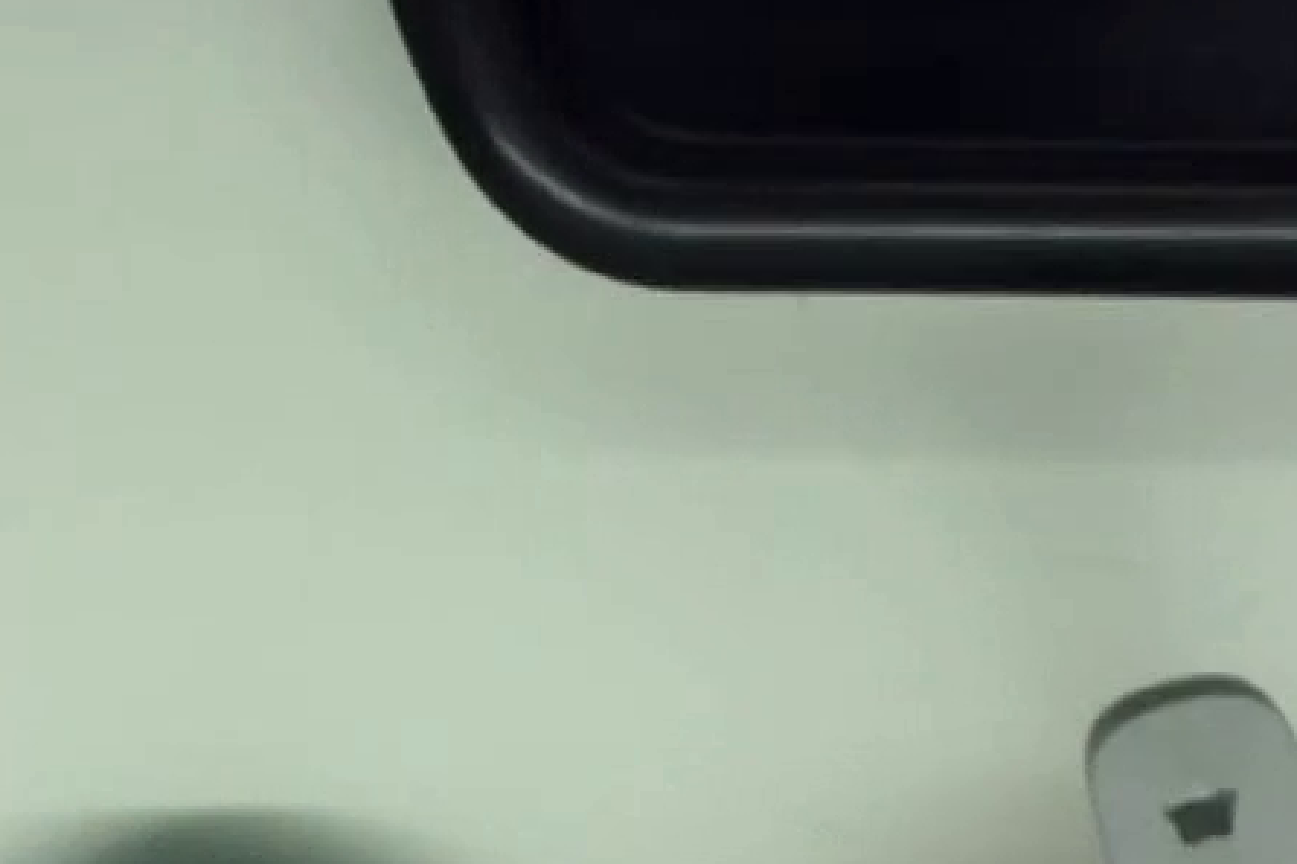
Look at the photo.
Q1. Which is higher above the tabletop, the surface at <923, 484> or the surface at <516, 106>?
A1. surface at <516, 106>

